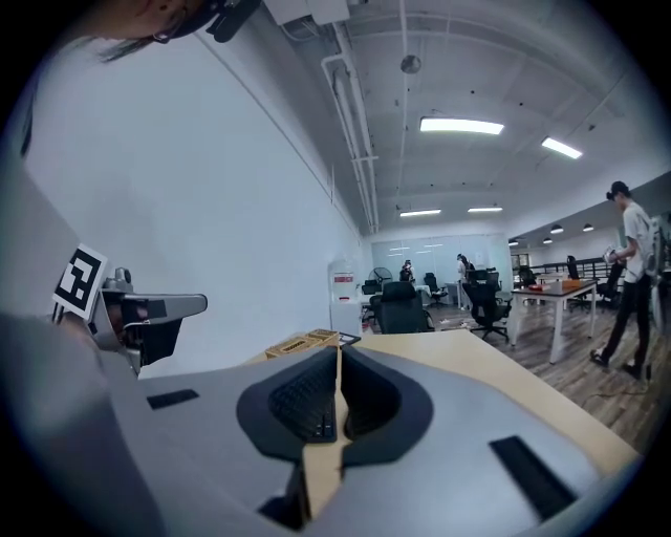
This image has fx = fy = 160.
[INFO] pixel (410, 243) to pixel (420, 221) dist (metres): 0.81
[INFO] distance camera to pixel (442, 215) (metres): 4.46
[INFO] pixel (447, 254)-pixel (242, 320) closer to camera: pixel (242, 320)
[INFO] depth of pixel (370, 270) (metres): 5.22
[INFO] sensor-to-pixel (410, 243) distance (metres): 4.80
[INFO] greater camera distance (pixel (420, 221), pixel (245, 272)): pixel (420, 221)
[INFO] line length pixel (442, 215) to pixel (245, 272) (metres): 5.68
